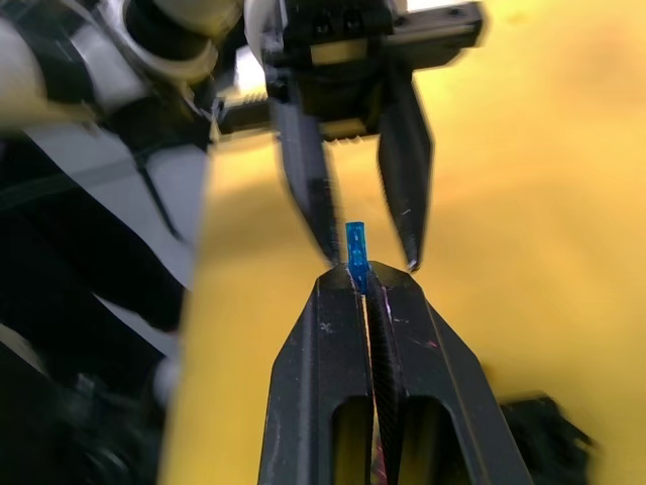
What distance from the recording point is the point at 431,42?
0.142m

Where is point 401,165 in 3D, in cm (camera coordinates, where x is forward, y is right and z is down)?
(13.0, 2.5, -2.5)

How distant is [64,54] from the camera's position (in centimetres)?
25.5

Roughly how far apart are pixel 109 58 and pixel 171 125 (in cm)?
5.9

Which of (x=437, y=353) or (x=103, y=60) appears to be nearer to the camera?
(x=437, y=353)

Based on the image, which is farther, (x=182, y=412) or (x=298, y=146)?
(x=182, y=412)

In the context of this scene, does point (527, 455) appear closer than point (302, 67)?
No

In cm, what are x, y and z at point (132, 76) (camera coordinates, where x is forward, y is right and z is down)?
(26.5, -13.2, -11.3)

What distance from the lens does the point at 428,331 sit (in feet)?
0.220

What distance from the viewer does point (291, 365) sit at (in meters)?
0.063

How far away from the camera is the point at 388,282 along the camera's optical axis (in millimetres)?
78

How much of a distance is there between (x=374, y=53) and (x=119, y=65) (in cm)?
20.7

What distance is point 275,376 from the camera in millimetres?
63

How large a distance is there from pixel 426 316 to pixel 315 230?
5.5 cm

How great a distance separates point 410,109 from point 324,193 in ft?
0.153

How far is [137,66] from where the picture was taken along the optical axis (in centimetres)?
25.8

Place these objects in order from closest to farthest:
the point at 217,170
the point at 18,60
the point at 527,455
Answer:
1. the point at 527,455
2. the point at 18,60
3. the point at 217,170

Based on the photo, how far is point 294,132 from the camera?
0.433 feet

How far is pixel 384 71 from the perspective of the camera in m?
0.142

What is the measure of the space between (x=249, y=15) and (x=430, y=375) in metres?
0.173

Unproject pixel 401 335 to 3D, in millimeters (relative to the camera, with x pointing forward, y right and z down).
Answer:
(65, 13, 16)

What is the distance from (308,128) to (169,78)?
18.6cm

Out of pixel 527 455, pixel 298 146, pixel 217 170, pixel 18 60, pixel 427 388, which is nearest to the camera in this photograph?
pixel 427 388
